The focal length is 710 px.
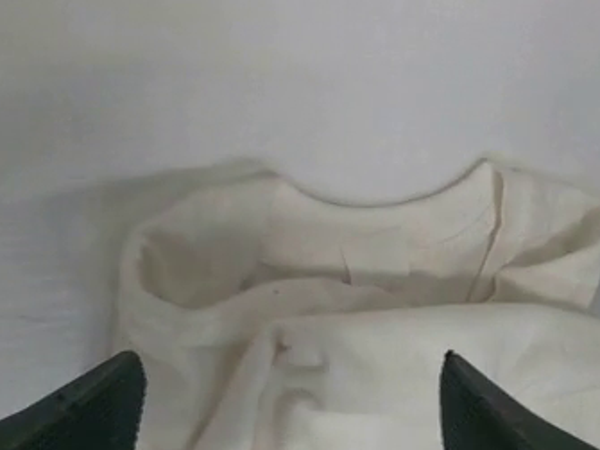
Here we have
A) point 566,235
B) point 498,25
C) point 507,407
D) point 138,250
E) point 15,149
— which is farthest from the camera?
point 566,235

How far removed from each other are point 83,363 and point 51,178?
57 mm

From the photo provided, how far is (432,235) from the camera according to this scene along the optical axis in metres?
0.304

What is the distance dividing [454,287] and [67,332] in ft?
0.583

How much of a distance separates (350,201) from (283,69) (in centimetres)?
5.8

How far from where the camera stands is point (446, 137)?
300 millimetres

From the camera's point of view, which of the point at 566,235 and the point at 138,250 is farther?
the point at 566,235

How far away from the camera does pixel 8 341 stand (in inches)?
7.82

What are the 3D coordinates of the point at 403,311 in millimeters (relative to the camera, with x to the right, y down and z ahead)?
(42, 35, 284)

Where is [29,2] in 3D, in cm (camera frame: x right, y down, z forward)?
(-7.1, -5.8, 19.0)

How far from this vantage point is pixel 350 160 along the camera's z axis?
0.880 ft

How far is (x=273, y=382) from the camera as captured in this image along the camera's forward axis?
10.29 inches

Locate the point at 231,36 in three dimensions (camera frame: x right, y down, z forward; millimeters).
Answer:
(-21, -59, 229)

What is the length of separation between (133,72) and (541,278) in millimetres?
233

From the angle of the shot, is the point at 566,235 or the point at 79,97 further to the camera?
the point at 566,235

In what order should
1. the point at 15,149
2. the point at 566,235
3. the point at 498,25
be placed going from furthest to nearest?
the point at 566,235 → the point at 498,25 → the point at 15,149

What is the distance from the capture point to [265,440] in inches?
10.41

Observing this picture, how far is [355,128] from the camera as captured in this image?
0.878 feet

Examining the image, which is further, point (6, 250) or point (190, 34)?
point (190, 34)

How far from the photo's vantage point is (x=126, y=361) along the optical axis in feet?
0.442

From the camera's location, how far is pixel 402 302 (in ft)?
0.979

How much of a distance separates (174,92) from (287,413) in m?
0.128

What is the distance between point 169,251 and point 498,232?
17.3 cm
